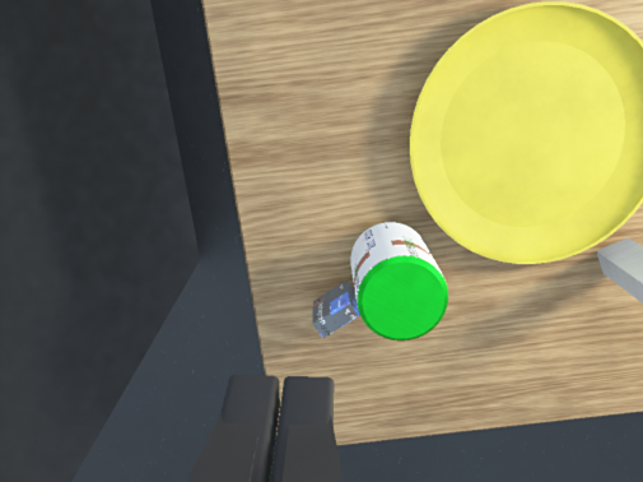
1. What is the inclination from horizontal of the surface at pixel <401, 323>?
~0°
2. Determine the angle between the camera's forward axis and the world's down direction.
~17°
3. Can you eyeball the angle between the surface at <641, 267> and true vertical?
~0°
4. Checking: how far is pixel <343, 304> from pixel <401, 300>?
~0.08 metres
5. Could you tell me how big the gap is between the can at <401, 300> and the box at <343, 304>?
~0.01 metres
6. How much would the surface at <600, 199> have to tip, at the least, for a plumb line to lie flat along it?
~74°
